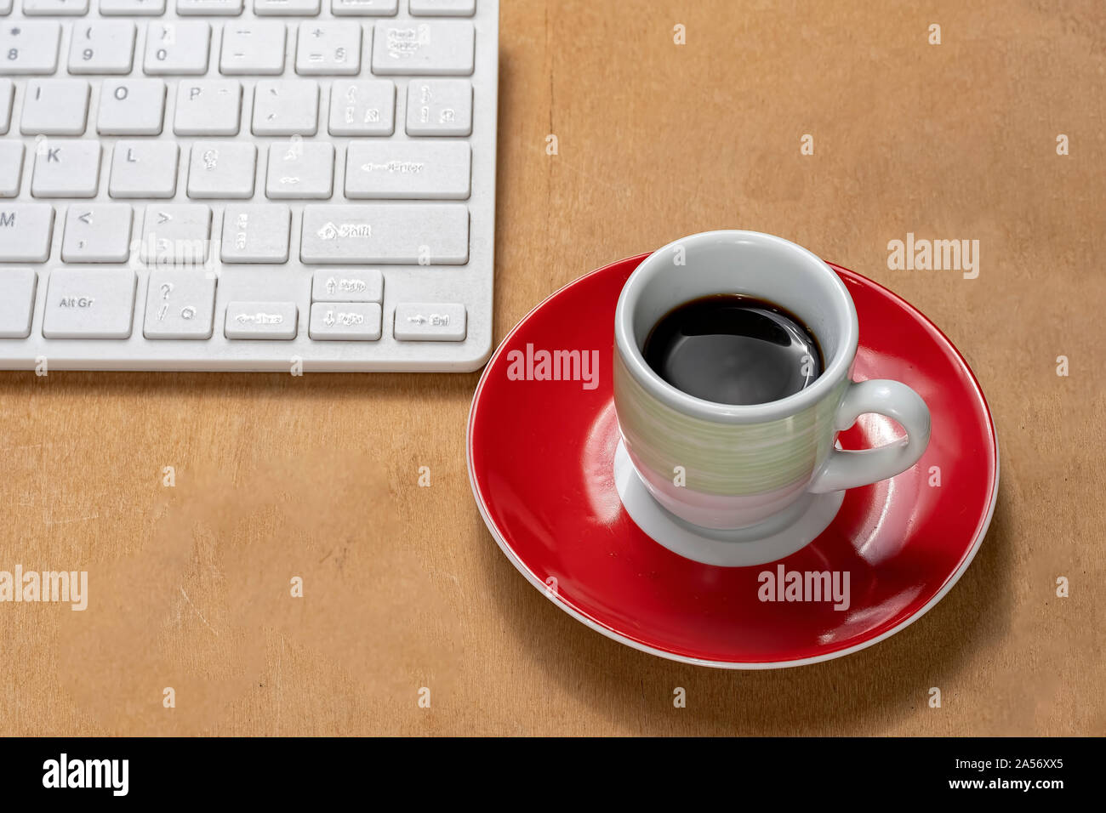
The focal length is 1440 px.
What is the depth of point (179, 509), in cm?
32.7
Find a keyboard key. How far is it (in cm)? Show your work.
Pixel: (386, 235)
Edge pixels: (299, 236), (468, 232)
Span in pixels = √((468 − 299)² + (236 − 232)²) = 169 px
Actual span ≈ 4.0 cm
Distance = focal length × actual span / span in pixels = 1440 × 4.0 / 169 = 34.1 cm
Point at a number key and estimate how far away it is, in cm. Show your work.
Pixel: (102, 47)
Edge pixels: (70, 56), (133, 39)
Span in pixels = √((133 − 70)² + (56 − 39)²) = 65 px
Actual span ≈ 1.7 cm
Distance = focal length × actual span / span in pixels = 1440 × 1.7 / 65 = 37.7 cm
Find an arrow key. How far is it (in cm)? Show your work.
Pixel: (430, 322)
Edge pixels: (395, 322), (464, 322)
Span in pixels = 464 − 395 = 69 px
Actual span ≈ 1.6 cm
Distance = focal length × actual span / span in pixels = 1440 × 1.6 / 69 = 33.4 cm
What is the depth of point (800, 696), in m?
0.305
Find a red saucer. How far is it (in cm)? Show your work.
Pixel: (703, 599)
Edge pixels: (472, 475), (990, 520)
Span in pixels = √((990 − 472)² + (520 − 475)²) = 520 px
Actual span ≈ 11.4 cm
Distance = focal length × actual span / span in pixels = 1440 × 11.4 / 520 = 31.6 cm
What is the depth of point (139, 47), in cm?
35.9
